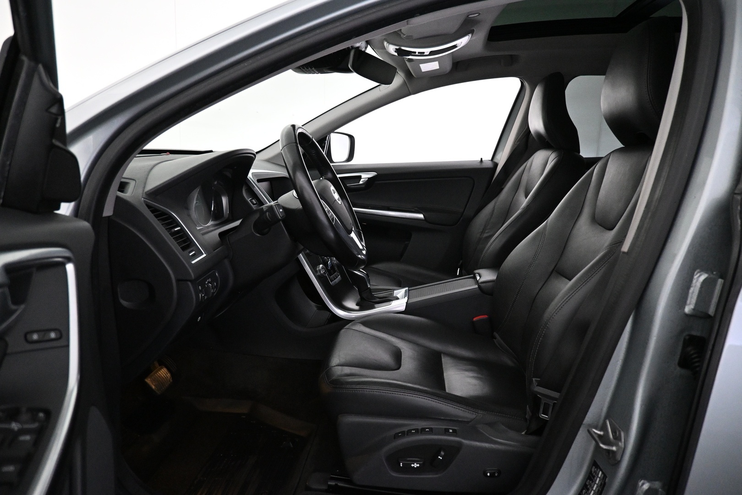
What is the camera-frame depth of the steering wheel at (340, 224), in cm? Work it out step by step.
Edge pixels: (289, 125), (369, 303)
Physical size across the view ≈ 46.7 cm
Size in the image = sqrt((369 - 289)^2 + (303 - 125)^2) = 195 px
Focal length ≈ 490 px
Distance = focal length * physical size / size in the image = 490 * 46.7 / 195 = 117.3 cm
